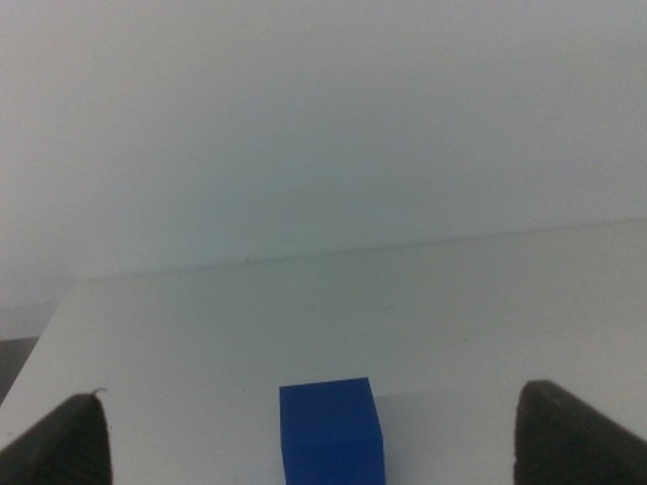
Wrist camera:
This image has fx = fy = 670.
Seen from the wrist camera, the blue cube near (330,432) is offset from the fingertips by 1.5 centimeters to the right.
To be level with the blue cube near (330,432), the gripper must still advance 17.0 centimeters.
